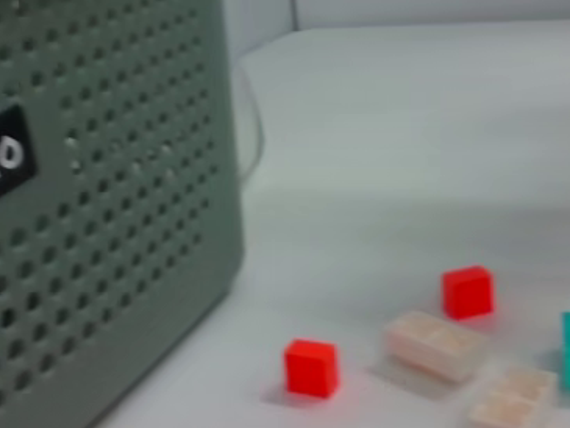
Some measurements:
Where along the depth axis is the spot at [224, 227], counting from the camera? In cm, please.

about 37.8 cm

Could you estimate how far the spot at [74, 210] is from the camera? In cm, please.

about 28.7 cm

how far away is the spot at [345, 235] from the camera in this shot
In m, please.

about 0.445 m

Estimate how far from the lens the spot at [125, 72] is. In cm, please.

about 30.7 cm

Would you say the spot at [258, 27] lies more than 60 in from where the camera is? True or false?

false

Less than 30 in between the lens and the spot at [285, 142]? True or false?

true

